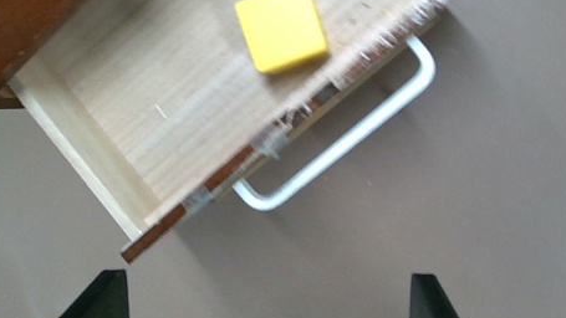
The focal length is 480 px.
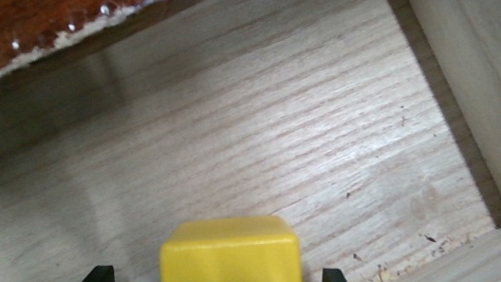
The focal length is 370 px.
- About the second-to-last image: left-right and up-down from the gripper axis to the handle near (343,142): 39 mm right, 18 mm up
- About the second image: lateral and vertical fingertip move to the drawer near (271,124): 23 mm right, 67 mm up
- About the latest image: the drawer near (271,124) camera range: 177 mm
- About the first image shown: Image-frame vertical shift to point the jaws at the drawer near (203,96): up
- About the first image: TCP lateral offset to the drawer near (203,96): 67 mm left
